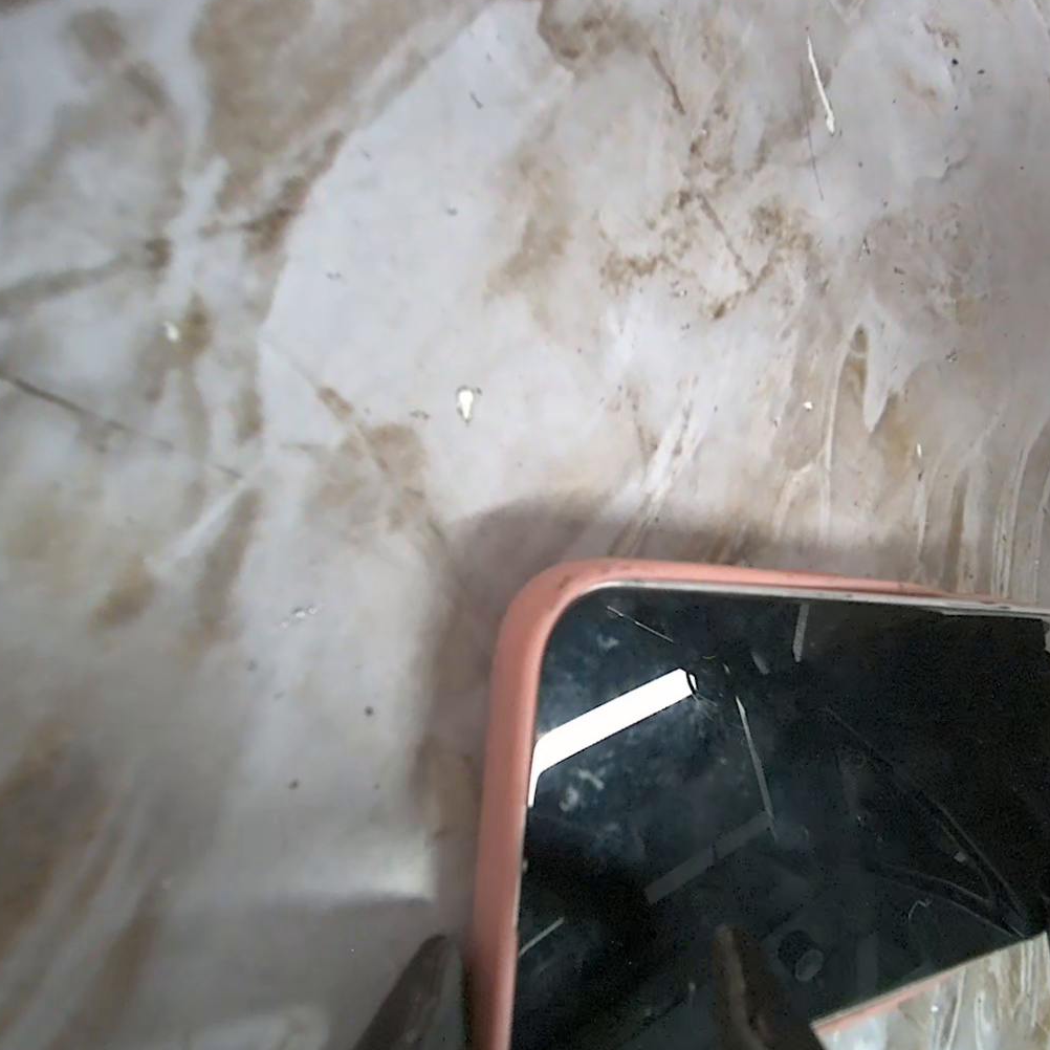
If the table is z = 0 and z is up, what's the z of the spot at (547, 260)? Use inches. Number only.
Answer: 0.0
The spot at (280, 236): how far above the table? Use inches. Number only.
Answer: 0.0
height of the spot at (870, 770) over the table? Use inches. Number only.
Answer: 0.7
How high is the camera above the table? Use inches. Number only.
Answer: 3.7
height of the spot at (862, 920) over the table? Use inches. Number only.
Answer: 0.6
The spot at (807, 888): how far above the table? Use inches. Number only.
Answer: 0.6
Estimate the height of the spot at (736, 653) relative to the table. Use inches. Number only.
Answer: 0.6
